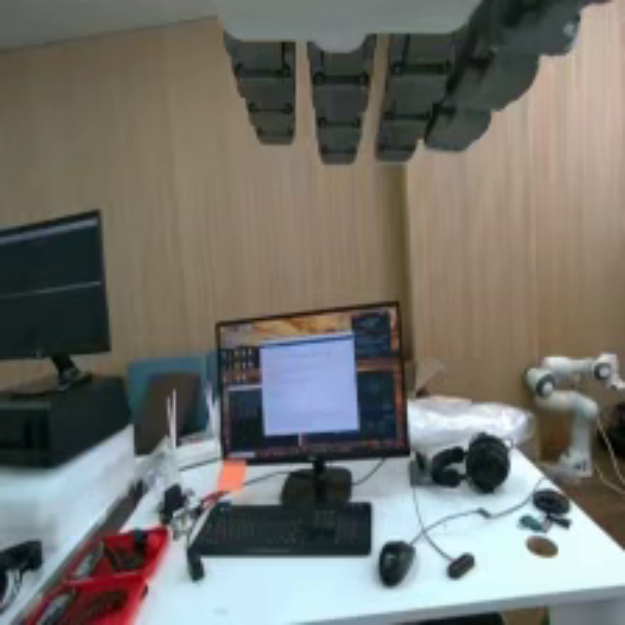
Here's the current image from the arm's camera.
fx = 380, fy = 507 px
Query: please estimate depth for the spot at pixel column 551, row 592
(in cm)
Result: I'd estimate 70 cm.
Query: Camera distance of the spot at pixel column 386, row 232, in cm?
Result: Its depth is about 268 cm.
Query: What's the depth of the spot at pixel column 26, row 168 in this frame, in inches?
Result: The depth is 107 in.
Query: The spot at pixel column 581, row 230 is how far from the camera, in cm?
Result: The spot at pixel column 581, row 230 sits about 251 cm away.
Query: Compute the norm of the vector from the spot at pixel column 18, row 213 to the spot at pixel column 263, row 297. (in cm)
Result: The distance is about 184 cm.
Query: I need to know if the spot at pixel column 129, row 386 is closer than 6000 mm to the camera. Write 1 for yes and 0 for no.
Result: 1
